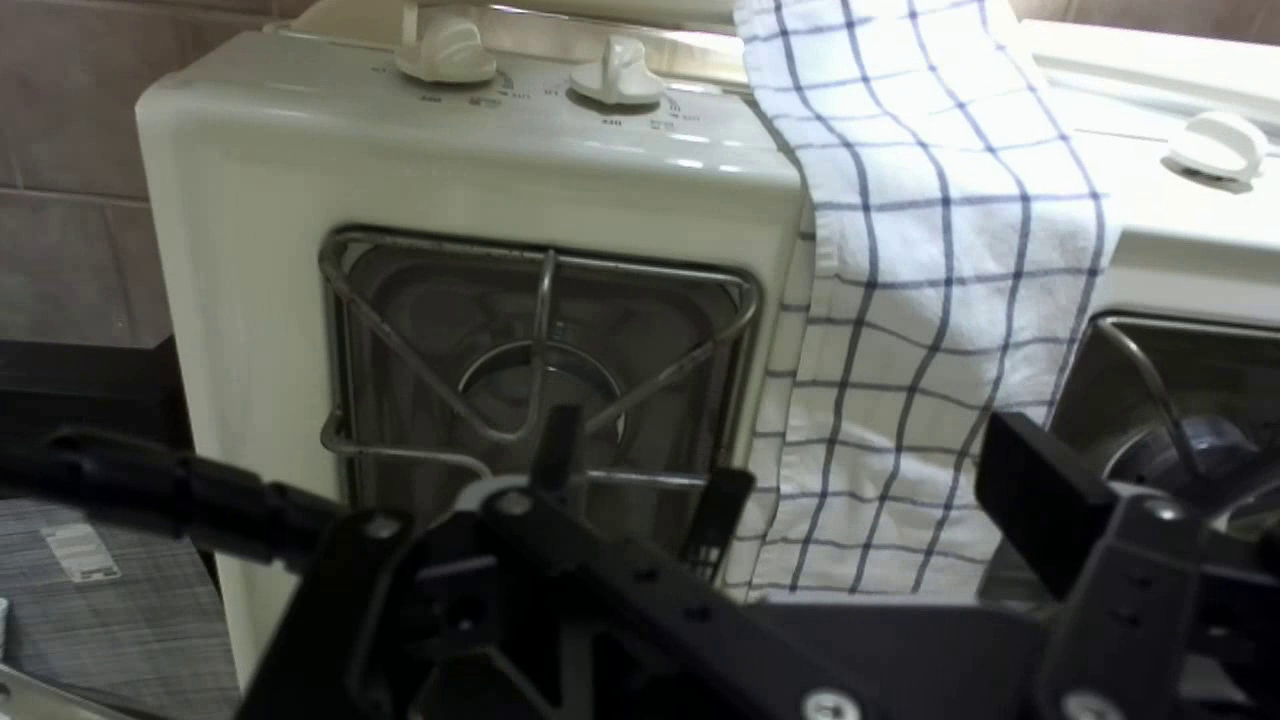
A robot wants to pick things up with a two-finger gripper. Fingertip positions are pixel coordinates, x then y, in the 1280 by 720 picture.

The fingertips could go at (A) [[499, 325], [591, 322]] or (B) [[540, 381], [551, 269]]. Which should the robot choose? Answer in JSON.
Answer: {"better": "A", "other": "too_narrow"}

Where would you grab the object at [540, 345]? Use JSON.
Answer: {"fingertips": [[516, 324], [573, 331]]}

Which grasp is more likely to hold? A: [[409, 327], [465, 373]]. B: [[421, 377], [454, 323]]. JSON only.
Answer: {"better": "B", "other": "too_narrow"}

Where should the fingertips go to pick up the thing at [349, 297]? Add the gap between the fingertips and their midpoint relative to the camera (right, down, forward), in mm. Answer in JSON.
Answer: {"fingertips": [[394, 362], [450, 318]], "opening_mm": 39, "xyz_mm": [-110, -11, 364]}

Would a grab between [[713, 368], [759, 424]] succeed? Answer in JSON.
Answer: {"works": false, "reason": "misses"}

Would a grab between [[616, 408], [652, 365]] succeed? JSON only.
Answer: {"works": false, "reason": "too_narrow"}

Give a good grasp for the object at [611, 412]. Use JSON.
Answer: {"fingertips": [[616, 365], [651, 409]]}

